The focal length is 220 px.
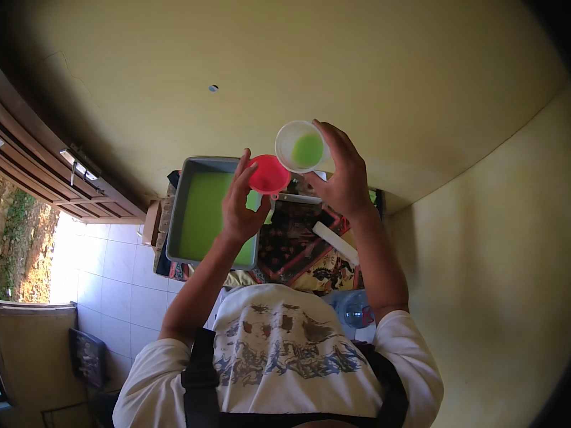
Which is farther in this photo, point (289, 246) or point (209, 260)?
point (289, 246)

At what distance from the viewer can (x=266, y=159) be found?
398mm

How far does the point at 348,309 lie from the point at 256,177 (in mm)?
1087

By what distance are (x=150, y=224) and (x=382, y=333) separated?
49.40 inches

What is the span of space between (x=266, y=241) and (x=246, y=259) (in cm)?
13.5

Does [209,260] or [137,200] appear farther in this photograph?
[137,200]

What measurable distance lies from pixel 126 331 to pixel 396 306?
1711 mm

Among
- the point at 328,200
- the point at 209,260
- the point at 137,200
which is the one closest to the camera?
the point at 328,200

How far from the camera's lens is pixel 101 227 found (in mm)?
1380

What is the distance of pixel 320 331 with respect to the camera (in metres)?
0.357

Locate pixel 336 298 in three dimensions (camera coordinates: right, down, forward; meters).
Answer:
(0.370, 0.601, 1.455)

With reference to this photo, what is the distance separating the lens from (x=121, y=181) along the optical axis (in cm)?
88.0

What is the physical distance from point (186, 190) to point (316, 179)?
1.940ft

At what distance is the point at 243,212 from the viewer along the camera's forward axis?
0.390 m

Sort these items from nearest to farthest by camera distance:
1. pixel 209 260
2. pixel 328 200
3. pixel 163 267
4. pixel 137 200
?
pixel 328 200 → pixel 209 260 → pixel 163 267 → pixel 137 200

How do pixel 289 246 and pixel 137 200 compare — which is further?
pixel 137 200

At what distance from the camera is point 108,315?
3.848 ft

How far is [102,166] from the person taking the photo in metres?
0.706

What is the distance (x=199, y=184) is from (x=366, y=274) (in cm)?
71.7

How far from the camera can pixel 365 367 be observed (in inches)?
8.67

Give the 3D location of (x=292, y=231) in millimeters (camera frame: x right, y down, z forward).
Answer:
(28, 68, 855)

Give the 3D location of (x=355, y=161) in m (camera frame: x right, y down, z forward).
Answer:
(0.110, -0.082, 0.322)

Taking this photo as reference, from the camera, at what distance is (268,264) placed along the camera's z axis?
812 millimetres
